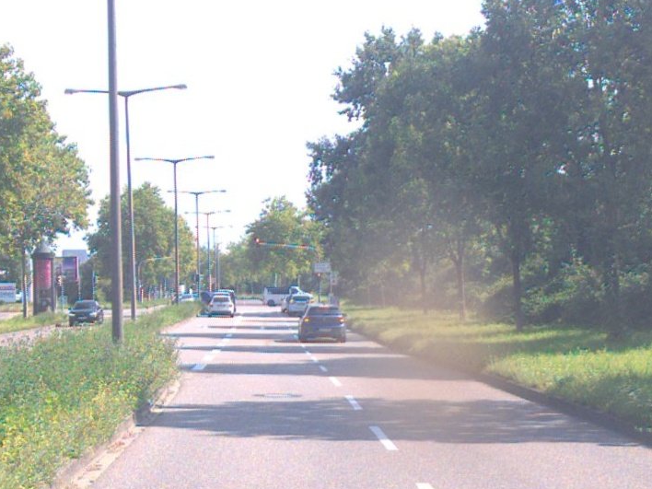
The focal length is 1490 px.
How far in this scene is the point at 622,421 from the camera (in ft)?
61.3

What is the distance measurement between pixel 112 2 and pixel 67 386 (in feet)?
47.8

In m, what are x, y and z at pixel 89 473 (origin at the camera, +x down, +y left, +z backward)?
(1.93, 2.09, -12.99)

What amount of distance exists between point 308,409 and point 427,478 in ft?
27.1

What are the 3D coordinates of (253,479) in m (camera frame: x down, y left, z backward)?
(1.94, 0.63, -12.79)

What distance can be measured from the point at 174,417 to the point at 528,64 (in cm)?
2072

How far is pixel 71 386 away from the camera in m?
15.9

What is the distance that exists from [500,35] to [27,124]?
94.3ft

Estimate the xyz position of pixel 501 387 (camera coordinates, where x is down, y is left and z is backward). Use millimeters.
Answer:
(2461, -3177, -27026)

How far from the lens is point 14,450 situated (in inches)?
443

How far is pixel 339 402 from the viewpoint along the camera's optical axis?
22606mm

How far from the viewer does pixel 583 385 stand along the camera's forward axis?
21.7 m

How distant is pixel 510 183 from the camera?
35598 millimetres

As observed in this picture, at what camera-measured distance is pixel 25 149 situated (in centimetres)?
6071

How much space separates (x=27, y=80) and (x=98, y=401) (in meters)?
47.2

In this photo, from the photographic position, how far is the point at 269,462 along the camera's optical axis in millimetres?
14204

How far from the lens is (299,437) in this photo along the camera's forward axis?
1681cm

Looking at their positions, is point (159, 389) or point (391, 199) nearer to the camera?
point (159, 389)

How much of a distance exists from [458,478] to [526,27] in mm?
23111
